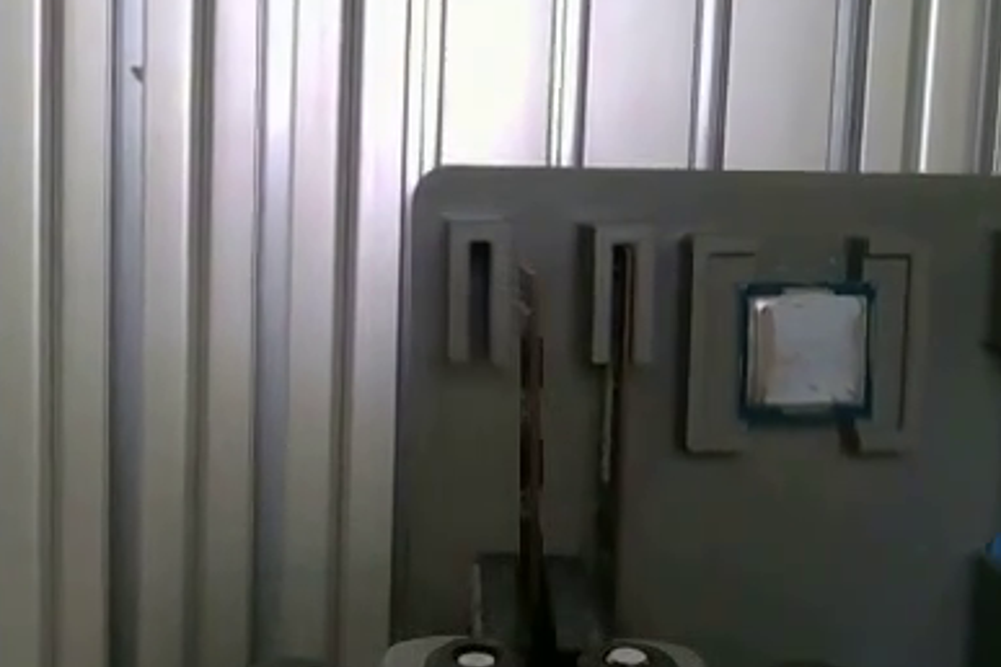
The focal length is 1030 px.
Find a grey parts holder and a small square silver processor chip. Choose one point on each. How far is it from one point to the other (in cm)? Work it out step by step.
Grey parts holder: at (777, 541), depth ≈ 28.2 cm
Small square silver processor chip: at (805, 332), depth ≈ 26.6 cm
Difference across the image ≈ 5.8 cm
Depth difference = 28.2 − 26.6 = 1.6 cm
Distance = √(difference across the image² + depth difference²) = √(5.8² + 1.6²) = 6.0 cm
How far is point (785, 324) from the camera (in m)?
0.266
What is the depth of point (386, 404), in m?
0.280
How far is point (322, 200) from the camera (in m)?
0.276
